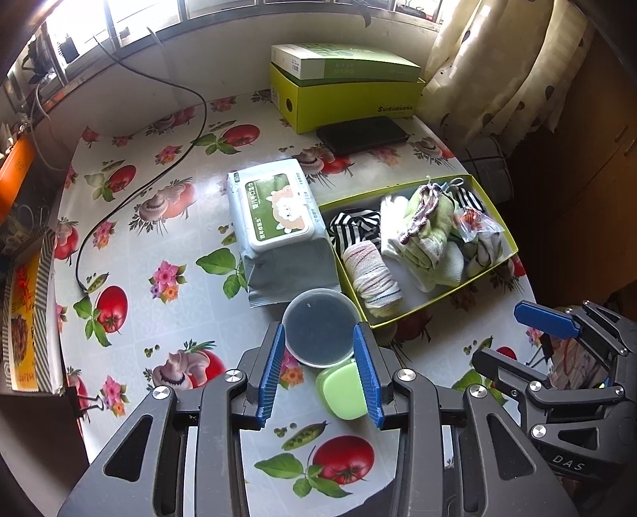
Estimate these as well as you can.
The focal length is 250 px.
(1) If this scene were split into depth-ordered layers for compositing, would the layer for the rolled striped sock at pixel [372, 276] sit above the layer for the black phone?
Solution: yes
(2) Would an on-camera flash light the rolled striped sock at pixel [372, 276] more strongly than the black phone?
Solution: yes
